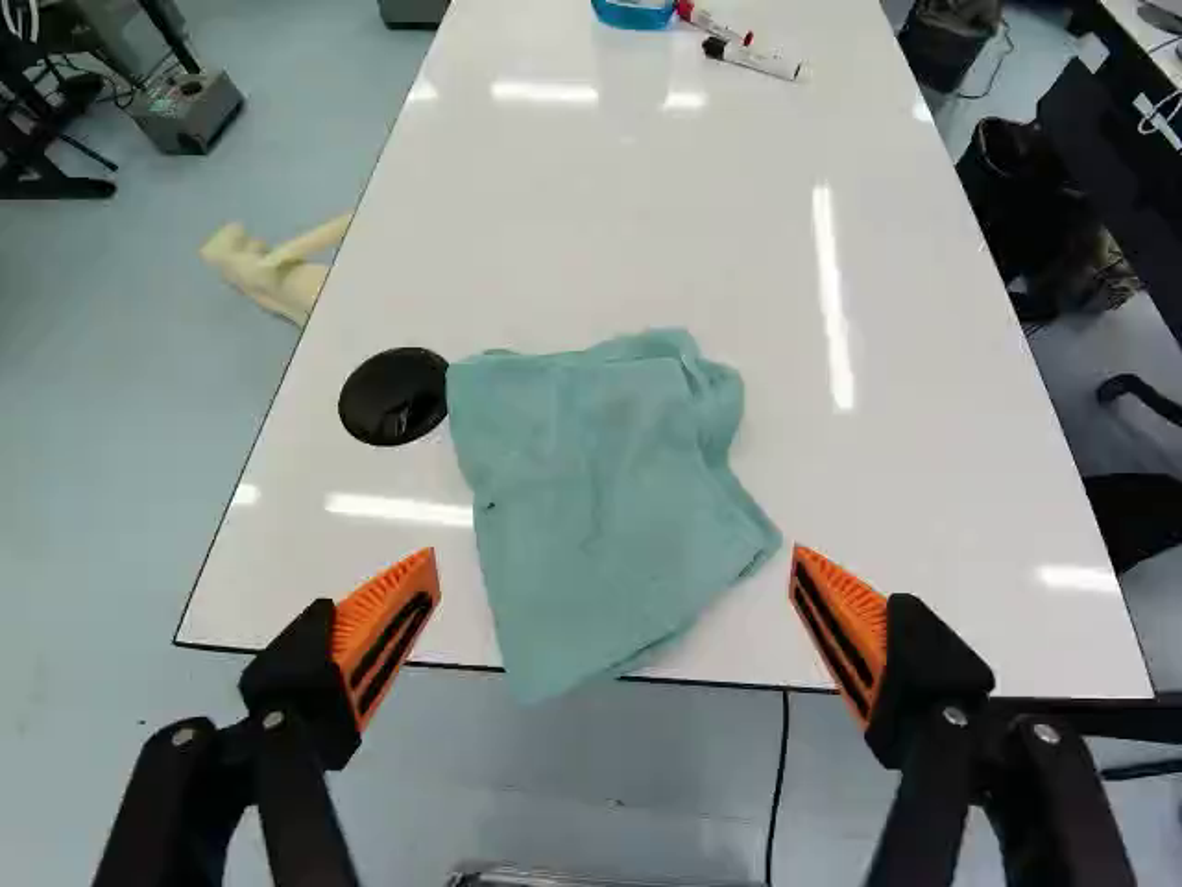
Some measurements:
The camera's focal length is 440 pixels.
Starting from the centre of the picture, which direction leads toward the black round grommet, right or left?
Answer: left
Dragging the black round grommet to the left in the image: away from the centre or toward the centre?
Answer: away from the centre
